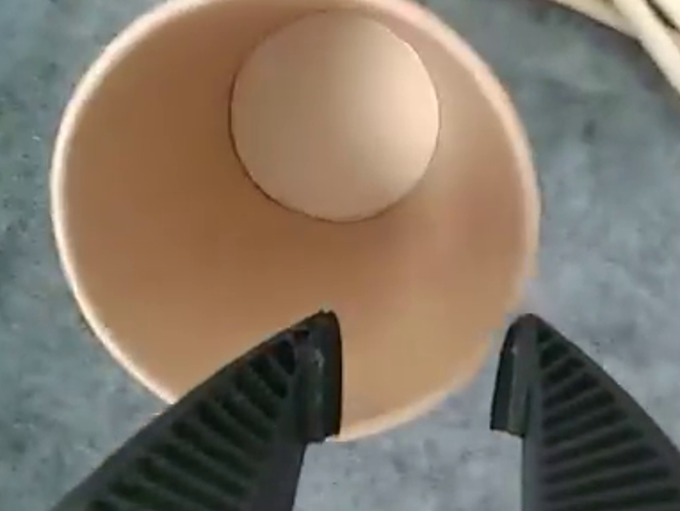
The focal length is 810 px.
Input: Where in the image can you see an upright paper cup? Answer "unknown" if you can't see it.
Output: (299, 187)
